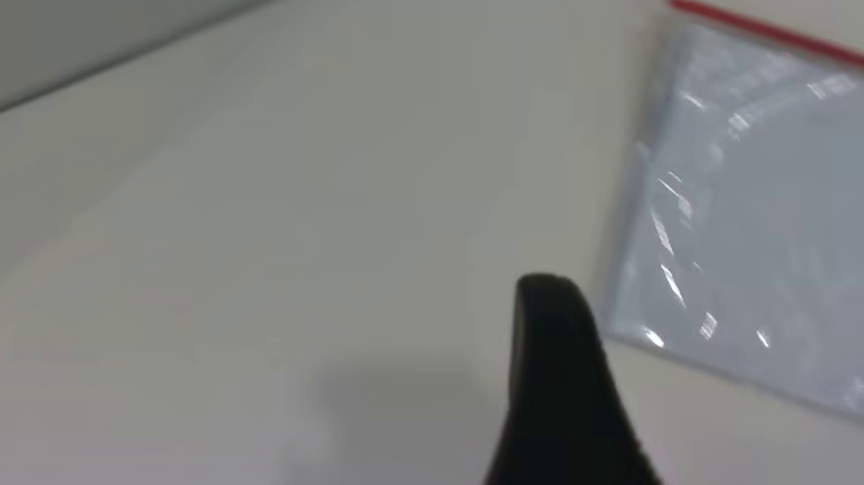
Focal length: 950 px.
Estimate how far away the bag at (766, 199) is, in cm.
63.6
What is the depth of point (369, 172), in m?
0.64
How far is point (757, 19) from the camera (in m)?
0.65
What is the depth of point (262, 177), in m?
0.65
